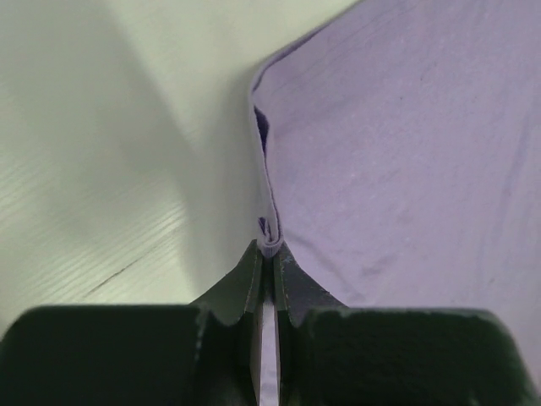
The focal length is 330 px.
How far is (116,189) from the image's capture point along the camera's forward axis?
172mm

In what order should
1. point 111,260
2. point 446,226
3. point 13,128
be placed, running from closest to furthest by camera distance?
point 13,128
point 111,260
point 446,226

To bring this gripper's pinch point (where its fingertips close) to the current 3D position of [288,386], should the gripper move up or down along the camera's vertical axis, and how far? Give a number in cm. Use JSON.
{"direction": "down", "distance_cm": 1.9}

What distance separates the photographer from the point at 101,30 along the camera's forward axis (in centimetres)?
14.8

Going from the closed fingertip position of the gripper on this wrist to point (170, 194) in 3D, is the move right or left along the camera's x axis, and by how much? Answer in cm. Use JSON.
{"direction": "left", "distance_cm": 5.5}

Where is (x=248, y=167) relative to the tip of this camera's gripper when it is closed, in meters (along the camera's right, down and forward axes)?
(-0.013, -0.042, 0.047)

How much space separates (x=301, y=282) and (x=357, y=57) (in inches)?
6.05

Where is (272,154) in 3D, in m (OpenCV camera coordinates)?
(0.000, -0.030, 0.186)

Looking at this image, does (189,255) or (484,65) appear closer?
(189,255)

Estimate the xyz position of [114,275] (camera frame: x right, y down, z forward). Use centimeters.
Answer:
(-8.9, 3.8, 18.6)

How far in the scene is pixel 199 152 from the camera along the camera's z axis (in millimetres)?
183

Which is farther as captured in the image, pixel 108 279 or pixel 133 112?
pixel 108 279

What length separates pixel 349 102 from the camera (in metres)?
0.198

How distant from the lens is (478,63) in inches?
9.60

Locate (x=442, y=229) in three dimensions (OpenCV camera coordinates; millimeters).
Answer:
(151, 19, 293)

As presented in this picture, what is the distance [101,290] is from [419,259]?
0.820 feet

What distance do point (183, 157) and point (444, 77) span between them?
18.6 cm

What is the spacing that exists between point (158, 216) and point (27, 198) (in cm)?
6.1

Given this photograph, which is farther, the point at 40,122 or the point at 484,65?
the point at 484,65

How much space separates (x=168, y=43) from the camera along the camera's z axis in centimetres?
16.0

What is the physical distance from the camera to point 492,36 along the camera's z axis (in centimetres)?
24.4

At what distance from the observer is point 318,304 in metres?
0.077

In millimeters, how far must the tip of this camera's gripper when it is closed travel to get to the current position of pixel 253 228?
63

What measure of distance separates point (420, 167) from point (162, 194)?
18.6cm

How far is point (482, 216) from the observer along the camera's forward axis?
12.33 inches

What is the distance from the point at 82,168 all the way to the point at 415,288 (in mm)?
281

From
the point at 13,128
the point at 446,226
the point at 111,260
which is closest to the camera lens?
the point at 13,128
